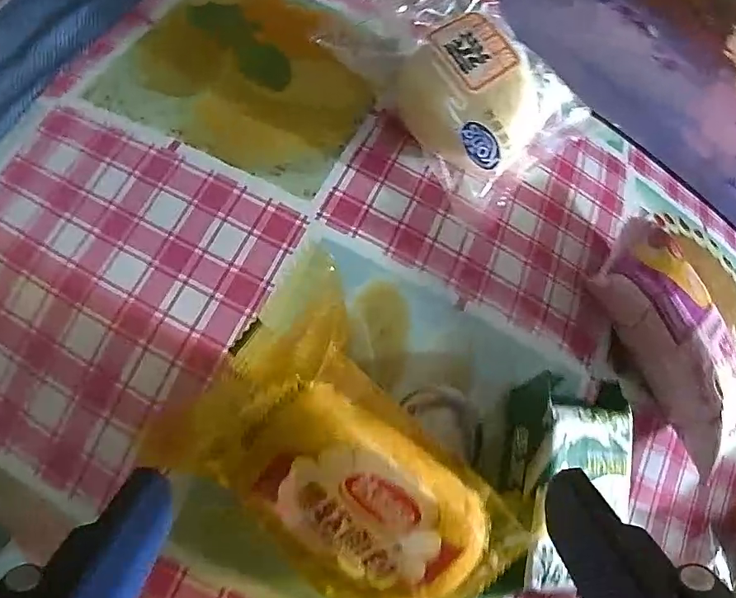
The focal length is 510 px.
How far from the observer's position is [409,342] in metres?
0.174

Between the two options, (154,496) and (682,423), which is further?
(682,423)

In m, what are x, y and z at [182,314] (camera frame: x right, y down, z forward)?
(-0.061, 0.005, 0.159)

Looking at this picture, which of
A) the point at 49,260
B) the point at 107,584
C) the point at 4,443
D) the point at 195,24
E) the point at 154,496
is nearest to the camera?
the point at 107,584

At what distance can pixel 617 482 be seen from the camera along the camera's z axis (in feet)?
0.490

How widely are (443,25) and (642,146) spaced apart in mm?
145

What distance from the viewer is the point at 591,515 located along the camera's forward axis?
0.279ft

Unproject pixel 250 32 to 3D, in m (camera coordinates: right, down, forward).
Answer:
(-0.054, -0.125, 0.209)

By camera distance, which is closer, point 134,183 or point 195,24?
point 134,183

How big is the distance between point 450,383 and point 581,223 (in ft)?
0.337

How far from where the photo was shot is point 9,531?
4.71 inches

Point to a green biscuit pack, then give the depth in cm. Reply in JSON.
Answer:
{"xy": [573, 438], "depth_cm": 14.9}

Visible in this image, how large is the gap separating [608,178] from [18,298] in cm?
26.2

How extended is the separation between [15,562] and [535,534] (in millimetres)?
167

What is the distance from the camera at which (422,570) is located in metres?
0.108

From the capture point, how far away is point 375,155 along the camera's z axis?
0.653 ft

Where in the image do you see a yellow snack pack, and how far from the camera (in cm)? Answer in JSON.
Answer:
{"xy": [358, 512], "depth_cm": 10.7}

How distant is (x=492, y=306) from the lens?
187mm

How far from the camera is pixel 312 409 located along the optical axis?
0.113 meters
